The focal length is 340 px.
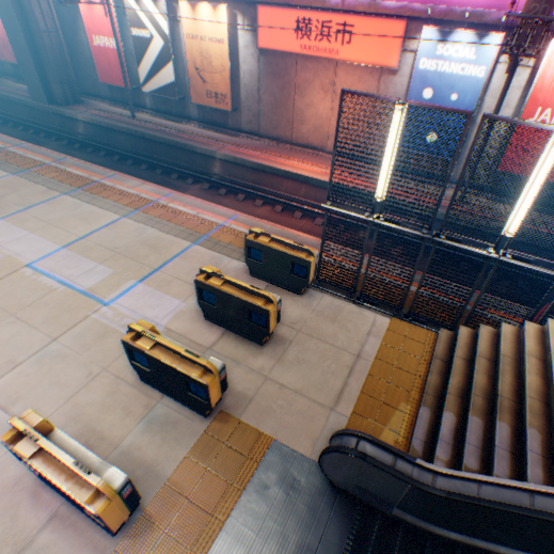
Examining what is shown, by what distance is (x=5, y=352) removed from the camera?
7602 millimetres

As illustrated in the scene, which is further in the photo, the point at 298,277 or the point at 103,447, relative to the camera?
the point at 298,277

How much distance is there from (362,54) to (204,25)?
7.74m

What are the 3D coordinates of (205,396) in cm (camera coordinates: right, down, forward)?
(-123, 210, 606)

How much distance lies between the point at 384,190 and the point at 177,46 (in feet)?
55.7

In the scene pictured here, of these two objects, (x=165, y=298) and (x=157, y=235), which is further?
(x=157, y=235)

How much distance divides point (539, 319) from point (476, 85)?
9732 mm

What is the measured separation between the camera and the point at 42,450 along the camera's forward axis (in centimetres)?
478

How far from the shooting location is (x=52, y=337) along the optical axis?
7.94 meters

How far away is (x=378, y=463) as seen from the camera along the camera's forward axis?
463 cm

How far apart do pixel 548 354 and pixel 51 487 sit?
28.9 feet

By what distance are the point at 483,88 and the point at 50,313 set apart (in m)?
15.6

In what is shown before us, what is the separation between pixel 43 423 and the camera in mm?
5084

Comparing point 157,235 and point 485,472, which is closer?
point 485,472

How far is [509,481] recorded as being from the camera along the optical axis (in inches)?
157

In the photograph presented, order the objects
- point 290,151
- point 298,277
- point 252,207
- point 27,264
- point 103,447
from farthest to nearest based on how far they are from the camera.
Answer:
1. point 290,151
2. point 252,207
3. point 27,264
4. point 298,277
5. point 103,447

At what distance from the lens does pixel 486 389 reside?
6149 mm

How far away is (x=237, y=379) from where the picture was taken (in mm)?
7150

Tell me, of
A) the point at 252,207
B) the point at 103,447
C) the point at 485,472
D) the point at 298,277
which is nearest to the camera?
the point at 485,472

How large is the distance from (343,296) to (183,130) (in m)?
15.3

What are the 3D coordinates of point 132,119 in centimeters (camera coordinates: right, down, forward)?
(-843, -932, 2088)

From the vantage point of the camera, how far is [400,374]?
23.9 feet

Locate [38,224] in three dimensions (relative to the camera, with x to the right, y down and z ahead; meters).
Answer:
(-7.60, -1.67, 11.54)
